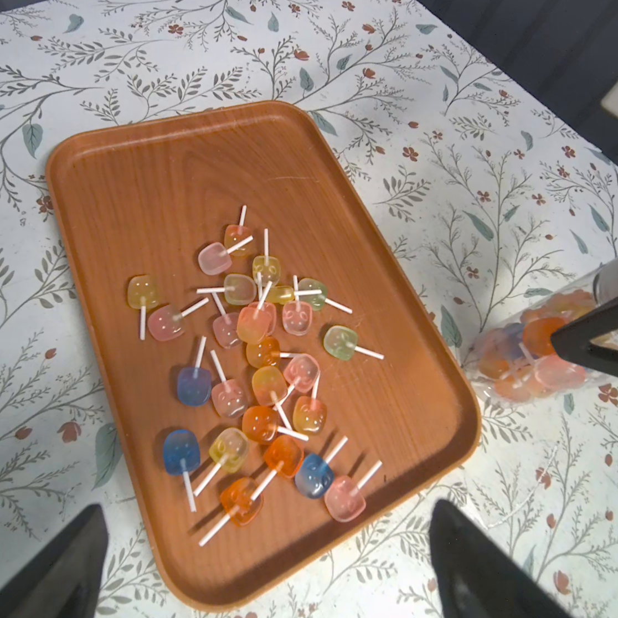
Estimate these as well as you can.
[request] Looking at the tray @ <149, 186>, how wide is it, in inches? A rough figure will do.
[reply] 9 inches or so.
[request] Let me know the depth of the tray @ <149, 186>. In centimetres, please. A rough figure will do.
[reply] It's roughly 29 centimetres from the lens.
